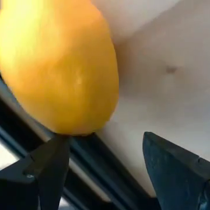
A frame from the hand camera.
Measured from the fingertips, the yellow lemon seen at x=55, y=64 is 5.1 centimeters away.
